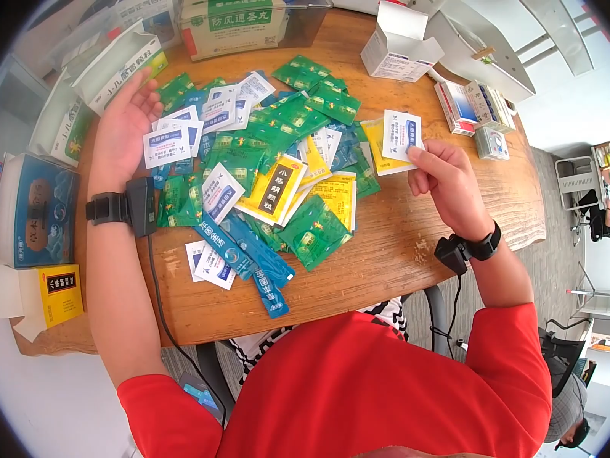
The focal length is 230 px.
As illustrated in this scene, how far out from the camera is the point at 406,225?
0.333 meters

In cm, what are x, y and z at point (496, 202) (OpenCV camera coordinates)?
(43.2, -6.4, 39.7)

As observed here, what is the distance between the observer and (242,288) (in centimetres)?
28.3

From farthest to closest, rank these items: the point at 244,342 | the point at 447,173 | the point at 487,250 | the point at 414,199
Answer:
the point at 244,342, the point at 414,199, the point at 487,250, the point at 447,173

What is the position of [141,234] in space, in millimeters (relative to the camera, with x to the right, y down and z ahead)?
(-193, 5, 226)

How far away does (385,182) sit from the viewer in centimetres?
32.9

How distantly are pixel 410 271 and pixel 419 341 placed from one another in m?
1.161

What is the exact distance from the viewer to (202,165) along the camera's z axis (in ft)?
0.884

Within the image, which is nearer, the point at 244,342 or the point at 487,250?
the point at 487,250

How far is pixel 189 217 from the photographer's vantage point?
0.264m

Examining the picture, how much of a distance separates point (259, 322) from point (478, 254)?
1.023ft

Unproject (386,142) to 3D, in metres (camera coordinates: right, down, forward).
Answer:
(0.097, -0.105, 0.255)

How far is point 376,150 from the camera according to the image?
26.4 cm

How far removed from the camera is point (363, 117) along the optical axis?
335mm

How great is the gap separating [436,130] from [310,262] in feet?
1.134

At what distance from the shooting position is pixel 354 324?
42.5 centimetres

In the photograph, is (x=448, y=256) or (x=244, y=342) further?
(x=244, y=342)

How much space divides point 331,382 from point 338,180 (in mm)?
267

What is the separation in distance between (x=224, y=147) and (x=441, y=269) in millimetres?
380

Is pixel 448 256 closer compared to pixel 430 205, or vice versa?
pixel 448 256

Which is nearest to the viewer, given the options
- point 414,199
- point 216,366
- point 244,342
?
point 414,199

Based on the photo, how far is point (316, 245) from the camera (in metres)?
0.276

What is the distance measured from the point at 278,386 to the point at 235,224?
0.741ft
